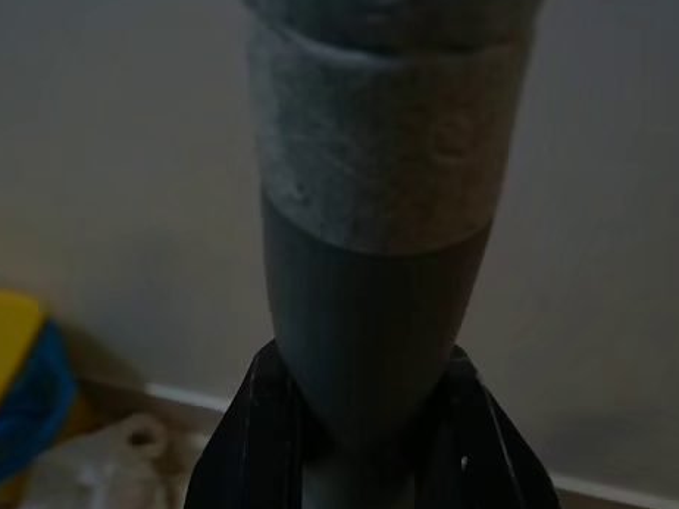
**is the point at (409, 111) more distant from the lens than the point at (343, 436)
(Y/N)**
N

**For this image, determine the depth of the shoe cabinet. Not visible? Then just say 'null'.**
null

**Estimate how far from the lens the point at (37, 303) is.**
The depth of the point at (37, 303) is 78.1 cm.

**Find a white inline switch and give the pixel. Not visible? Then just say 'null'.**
null

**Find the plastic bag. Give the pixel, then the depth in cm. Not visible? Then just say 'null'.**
(99, 478), 74.9 cm

